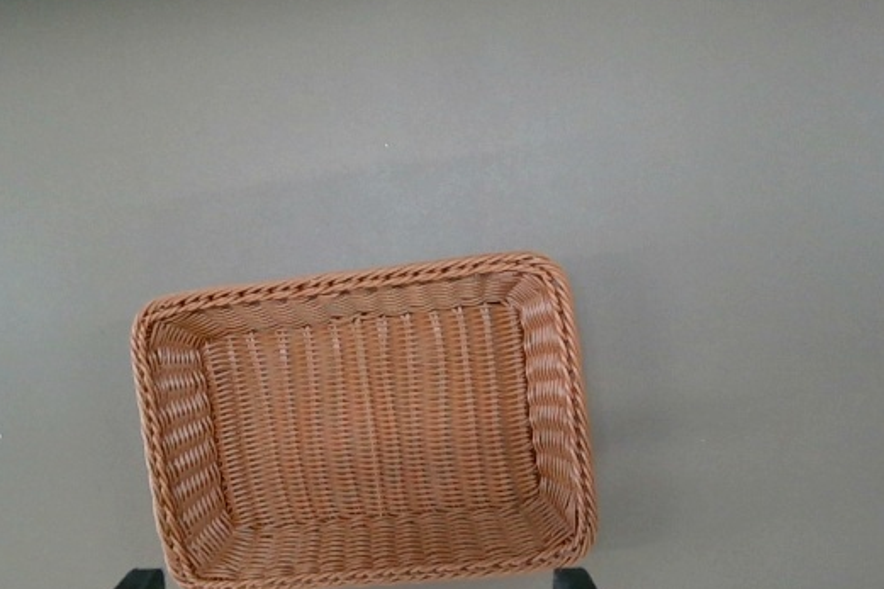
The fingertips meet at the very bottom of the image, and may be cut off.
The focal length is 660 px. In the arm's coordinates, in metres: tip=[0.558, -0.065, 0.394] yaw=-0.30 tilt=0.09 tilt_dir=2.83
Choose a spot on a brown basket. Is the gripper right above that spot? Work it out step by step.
Brown basket: pixel (360, 428)
Where the gripper would land: (431, 369)
Error right in the image ≈ -0.060 m
Error up in the image ≈ -0.050 m
Image right, in the arm's axes = (cos(yaw), sin(yaw)) = (cos(-0.30), sin(-0.30)) = (0.955, -0.296)
Image up, in the arm's axes = (-sin(yaw), cos(yaw)) = (0.296, 0.955)
Move = error right · image right + error up · image up = -0.060 · (0.955, -0.296) + (-0.050) · (0.296, 0.955) = (-0.072, -0.030) m
Target = tip + move = (0.558, -0.065) + (-0.072, -0.030) = (0.486, -0.095) m
Length of the move = √((-0.072)² + (-0.030)²) = 0.078 m
Lined up (within 0.02 m)? 0.078 ≥ 0.02, so no
